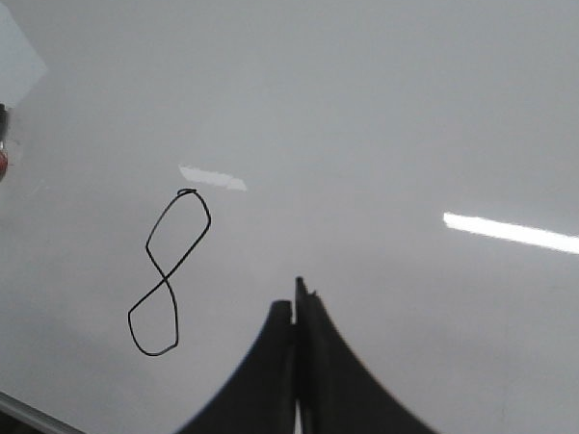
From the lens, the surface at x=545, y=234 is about 34.7 cm away.
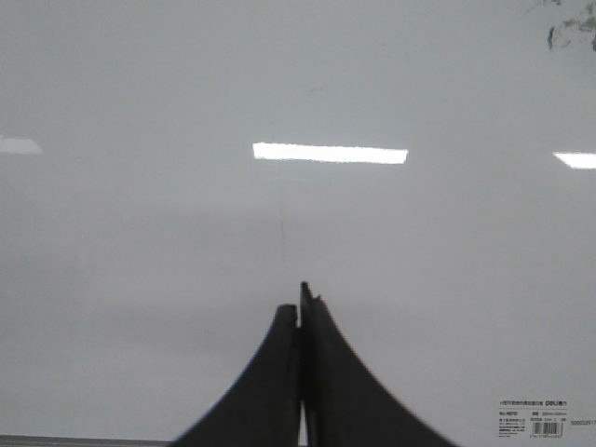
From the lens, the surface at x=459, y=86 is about 30.7 cm away.
